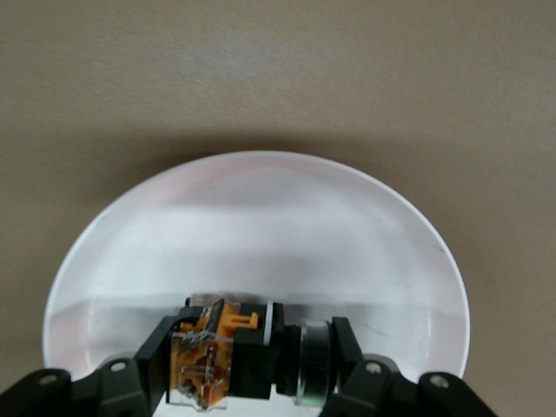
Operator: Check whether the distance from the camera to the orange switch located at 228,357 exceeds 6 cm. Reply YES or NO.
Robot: YES.
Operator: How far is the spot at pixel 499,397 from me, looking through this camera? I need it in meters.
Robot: It's roughly 0.181 m from the lens.
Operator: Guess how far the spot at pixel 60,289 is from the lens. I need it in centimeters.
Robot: 13.2 cm or so.
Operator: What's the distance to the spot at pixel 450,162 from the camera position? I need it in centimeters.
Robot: It's about 14.6 cm away.
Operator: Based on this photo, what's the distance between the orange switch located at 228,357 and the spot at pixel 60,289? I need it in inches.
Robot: My estimate is 2.8 in.
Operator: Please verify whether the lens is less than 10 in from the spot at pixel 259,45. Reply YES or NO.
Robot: YES.
